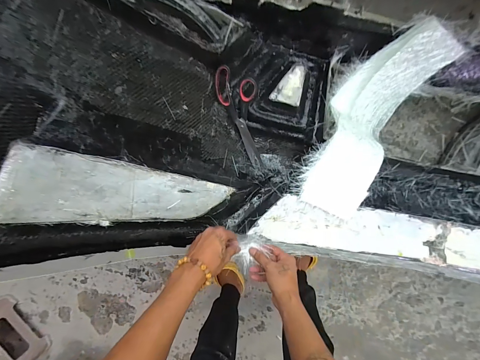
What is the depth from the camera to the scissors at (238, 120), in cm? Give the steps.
Edge pixels: (221, 65), (261, 169)
Physical size parallel to the image plane ≈ 24.6 cm
Size in the image = √((261 - 221)² + (169 - 65)²) = 111 px
Focal length ≈ 250 px
Depth = focal length · physical size / size in the image = 250 · 24.6 / 111 = 55.4 cm
